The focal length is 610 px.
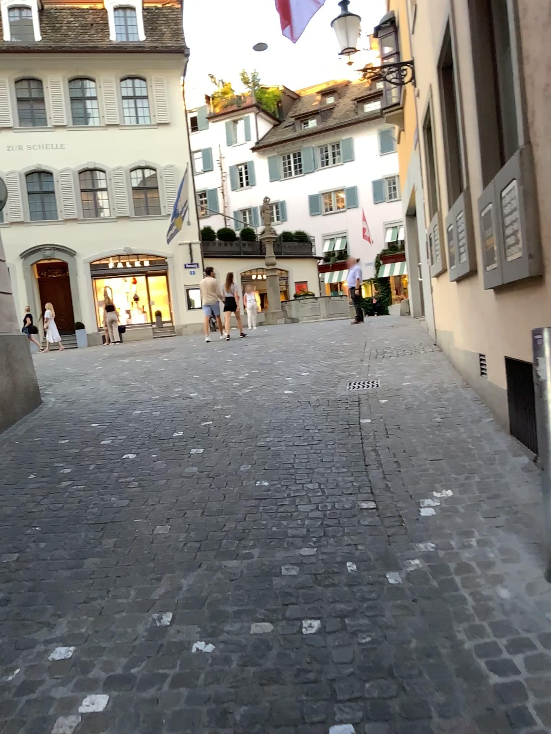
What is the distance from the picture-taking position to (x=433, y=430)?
16.1 ft

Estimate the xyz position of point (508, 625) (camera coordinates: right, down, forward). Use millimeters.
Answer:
(892, 1017, 2326)

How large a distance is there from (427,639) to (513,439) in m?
2.58

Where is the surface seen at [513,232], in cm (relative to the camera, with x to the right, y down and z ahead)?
(144, -76, 366)

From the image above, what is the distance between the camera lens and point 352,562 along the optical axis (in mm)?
2936

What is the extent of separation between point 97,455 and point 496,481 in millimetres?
3052

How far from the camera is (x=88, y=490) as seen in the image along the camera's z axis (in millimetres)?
4207

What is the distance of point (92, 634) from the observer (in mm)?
2504

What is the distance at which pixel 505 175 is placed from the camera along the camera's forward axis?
12.1 ft

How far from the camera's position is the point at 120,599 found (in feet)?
9.05

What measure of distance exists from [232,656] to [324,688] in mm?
384

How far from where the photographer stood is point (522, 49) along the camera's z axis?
128 inches

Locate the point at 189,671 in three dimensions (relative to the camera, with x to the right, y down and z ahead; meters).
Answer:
(-0.31, 1.13, 2.21)

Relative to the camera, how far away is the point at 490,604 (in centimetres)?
247

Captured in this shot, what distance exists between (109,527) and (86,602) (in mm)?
822

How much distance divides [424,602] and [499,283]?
2.35 metres

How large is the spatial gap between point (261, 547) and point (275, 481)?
94 centimetres

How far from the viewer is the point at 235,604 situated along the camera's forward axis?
8.62 ft
